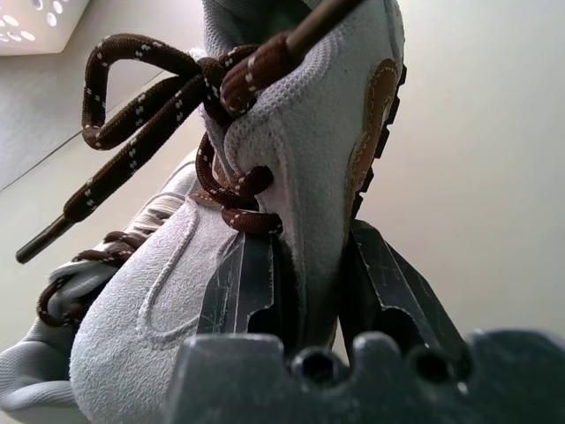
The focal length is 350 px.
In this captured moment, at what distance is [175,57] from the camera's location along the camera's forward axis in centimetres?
6.3

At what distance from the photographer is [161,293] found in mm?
93

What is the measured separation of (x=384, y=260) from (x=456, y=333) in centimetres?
1.8

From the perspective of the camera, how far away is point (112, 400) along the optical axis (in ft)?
0.275

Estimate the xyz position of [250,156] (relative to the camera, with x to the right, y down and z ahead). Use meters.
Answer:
(-0.005, -0.010, 0.066)

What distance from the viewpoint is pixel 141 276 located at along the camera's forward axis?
10.0cm

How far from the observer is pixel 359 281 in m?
0.069

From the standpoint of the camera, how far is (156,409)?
3.18 inches

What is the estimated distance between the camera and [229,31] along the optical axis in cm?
8.3

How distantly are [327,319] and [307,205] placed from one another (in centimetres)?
2.8

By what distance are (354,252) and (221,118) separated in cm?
3.8

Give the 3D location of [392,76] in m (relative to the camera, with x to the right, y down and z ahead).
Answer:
(0.027, -0.032, 0.081)

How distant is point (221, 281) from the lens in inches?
2.65

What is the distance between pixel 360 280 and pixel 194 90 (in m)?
0.048

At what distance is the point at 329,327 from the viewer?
7.9 cm

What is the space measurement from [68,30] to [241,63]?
0.282 meters

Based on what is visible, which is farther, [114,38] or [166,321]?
[166,321]

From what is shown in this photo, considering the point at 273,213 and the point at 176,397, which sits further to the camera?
the point at 273,213

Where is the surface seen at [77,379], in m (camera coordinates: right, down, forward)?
(-0.052, 0.043, 0.089)

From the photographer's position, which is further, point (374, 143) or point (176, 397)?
point (374, 143)
